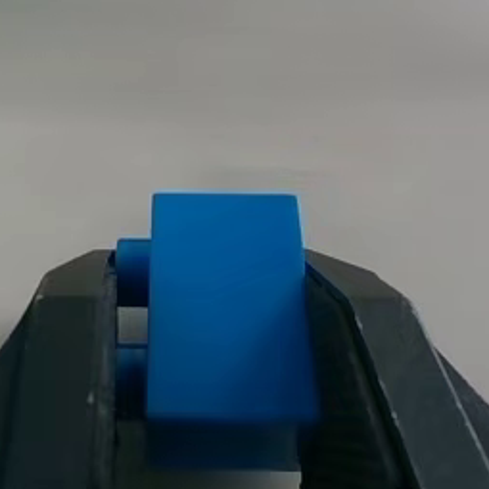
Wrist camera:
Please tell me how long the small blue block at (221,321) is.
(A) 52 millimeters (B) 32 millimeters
(B)
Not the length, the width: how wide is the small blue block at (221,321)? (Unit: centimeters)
1.7 centimeters
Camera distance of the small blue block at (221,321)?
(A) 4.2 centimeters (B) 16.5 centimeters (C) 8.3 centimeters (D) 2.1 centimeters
(C)
